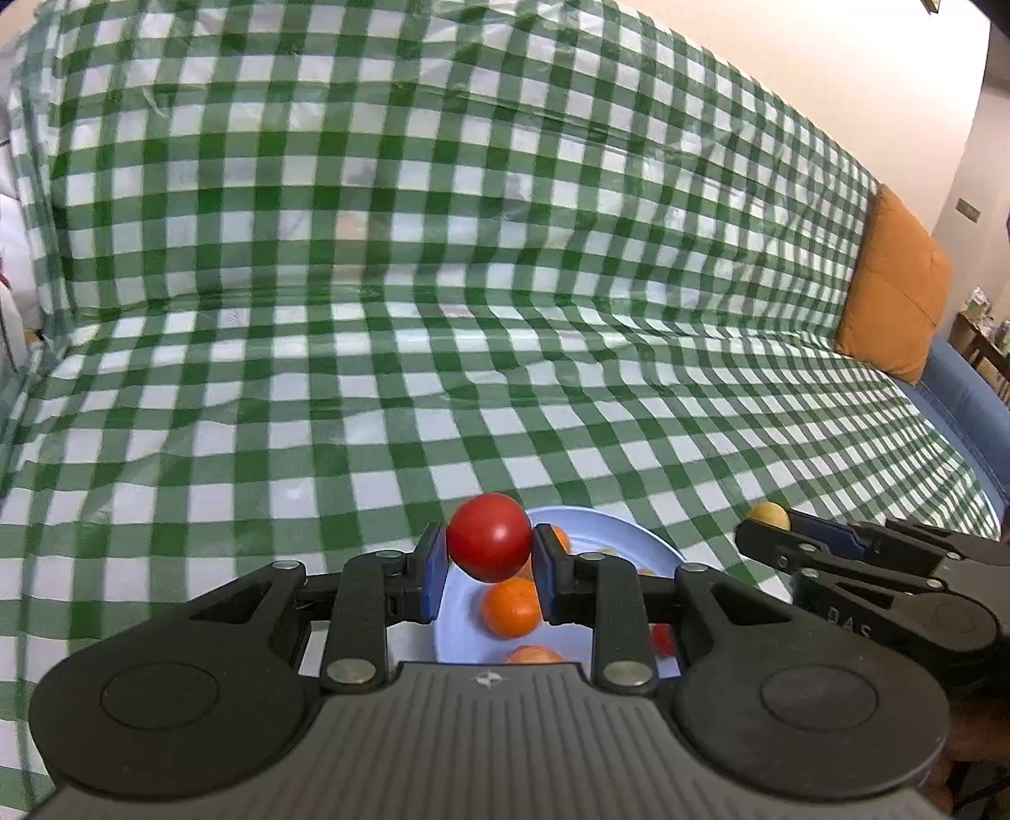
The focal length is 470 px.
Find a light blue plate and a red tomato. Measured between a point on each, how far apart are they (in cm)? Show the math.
Light blue plate: pixel (606, 528), depth ≈ 34.1 cm
Red tomato: pixel (490, 537), depth ≈ 14.2 cm
Difference in the image plane ≈ 9.8 cm
Depth difference = 34.1 - 14.2 = 19.9 cm
Straight-line distance = √(difference in the image plane² + depth difference²) = √(9.8² + 19.9²) = 22.2 cm
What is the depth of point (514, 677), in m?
0.060
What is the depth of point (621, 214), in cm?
56.1
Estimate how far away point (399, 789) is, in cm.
3.9
